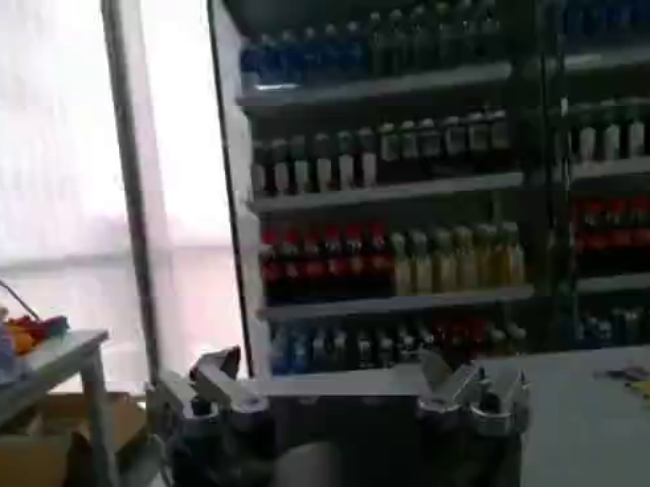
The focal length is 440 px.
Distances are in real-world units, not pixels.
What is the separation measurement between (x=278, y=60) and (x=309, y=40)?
0.389 ft

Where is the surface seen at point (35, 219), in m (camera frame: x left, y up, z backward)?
(1.433, 0.122, -2.083)

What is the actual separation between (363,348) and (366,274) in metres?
0.24

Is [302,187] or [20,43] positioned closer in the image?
[302,187]

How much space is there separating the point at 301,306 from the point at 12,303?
1660mm

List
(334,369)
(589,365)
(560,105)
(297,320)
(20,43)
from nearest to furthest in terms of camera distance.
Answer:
(589,365) → (560,105) → (334,369) → (297,320) → (20,43)

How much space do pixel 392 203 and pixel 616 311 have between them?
83.7cm

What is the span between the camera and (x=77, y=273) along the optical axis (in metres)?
2.10

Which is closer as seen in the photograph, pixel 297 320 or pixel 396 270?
pixel 396 270

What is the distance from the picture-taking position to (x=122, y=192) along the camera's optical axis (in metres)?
2.05

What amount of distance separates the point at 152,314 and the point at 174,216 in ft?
1.59

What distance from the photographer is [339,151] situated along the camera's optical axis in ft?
4.75

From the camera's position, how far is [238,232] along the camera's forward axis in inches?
54.54

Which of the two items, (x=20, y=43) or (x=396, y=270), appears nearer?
(x=396, y=270)

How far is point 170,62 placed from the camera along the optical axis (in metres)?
1.99

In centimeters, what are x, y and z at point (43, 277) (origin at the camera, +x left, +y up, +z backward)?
(141.0, -16.8, -210.6)

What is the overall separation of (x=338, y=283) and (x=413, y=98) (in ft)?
2.26

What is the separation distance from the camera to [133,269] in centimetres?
207.8

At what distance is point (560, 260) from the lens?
1299 mm

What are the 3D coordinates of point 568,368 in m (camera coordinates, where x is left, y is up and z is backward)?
(-0.337, -0.173, -0.615)

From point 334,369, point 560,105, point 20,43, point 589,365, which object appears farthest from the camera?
point 20,43

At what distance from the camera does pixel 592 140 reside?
1419mm

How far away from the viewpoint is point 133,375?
6.999 ft
